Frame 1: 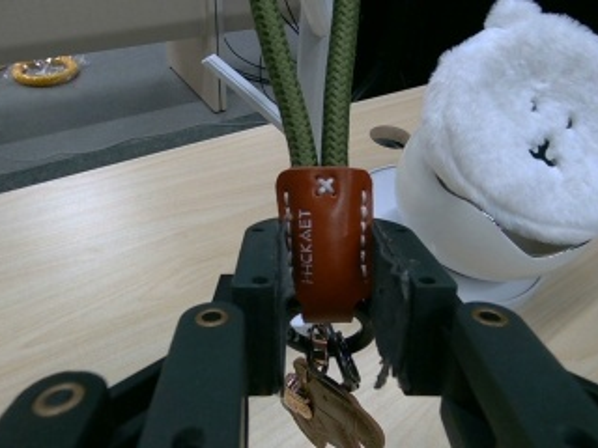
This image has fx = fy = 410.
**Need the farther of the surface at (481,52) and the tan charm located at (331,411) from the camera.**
surface at (481,52)

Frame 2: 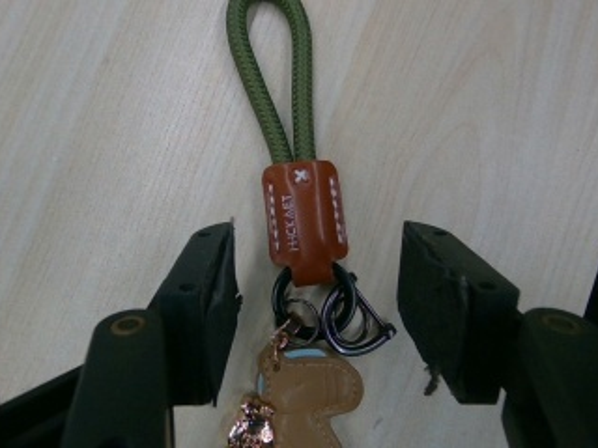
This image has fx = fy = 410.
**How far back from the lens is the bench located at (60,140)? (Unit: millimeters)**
131

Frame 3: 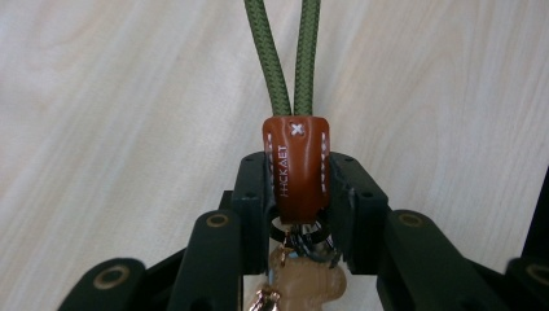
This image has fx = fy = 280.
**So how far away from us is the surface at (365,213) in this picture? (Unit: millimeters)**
73

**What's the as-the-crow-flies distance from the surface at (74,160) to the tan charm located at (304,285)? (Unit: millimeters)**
124

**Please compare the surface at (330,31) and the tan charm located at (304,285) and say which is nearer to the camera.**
tan charm located at (304,285)

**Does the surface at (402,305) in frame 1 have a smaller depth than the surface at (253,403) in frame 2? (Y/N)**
Y

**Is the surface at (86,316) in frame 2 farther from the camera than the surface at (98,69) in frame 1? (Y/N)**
N

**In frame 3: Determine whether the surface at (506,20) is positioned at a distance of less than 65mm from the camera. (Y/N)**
N

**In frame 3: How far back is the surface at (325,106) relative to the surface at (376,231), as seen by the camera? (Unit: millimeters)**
63

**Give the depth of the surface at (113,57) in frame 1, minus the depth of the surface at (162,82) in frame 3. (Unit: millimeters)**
1907

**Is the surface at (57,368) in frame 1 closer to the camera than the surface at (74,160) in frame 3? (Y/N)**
N

